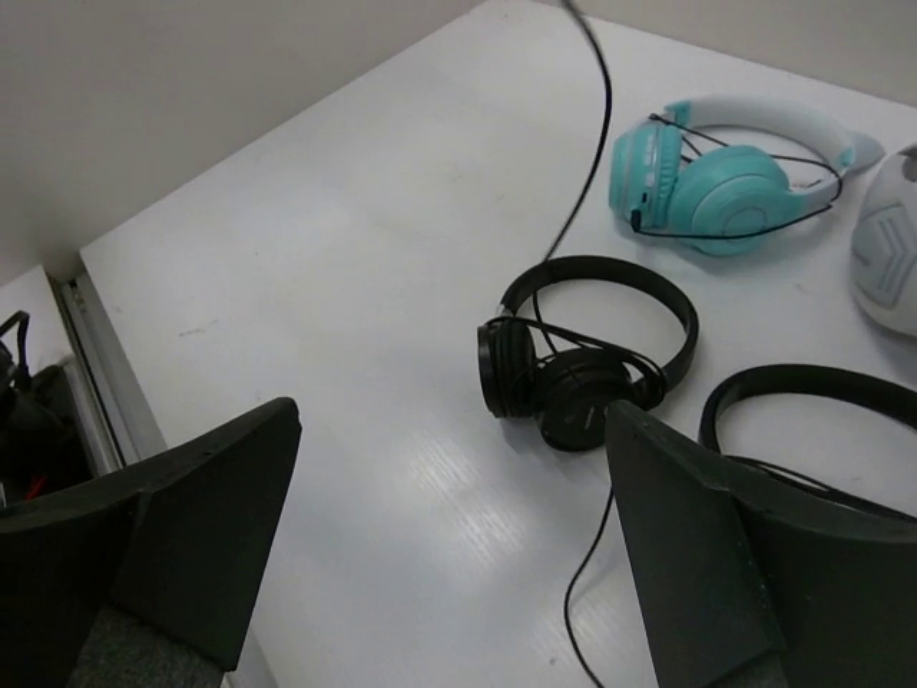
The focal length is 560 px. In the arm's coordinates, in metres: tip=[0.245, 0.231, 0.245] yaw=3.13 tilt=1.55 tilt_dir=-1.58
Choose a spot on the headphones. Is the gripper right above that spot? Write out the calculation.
Headphones: pixel (565, 387)
Where the gripper would land: (554, 618)
Error right in the image ~ 0.025 m
Error up in the image ~ 0.114 m
Image right, in the arm's axes = (cos(yaw), sin(yaw)) = (cos(3.13), sin(3.13)) = (-1.000, 0.012)
Image up, in the arm's axes = (-sin(yaw), cos(yaw)) = (-0.012, -1.000)
Move = error right * image right + error up * image up = 0.025 * (-1.000, 0.012) + 0.114 * (-0.012, -1.000) = (-0.026, -0.114) m
New position = tip + move = (0.245, 0.231) + (-0.026, -0.114) = (0.219, 0.117) m
Length of the move = sqrt((-0.026)**2 + (-0.114)**2) = 0.117 m
Lined up (within 0.02 m)? 0.117 >= 0.02, so no
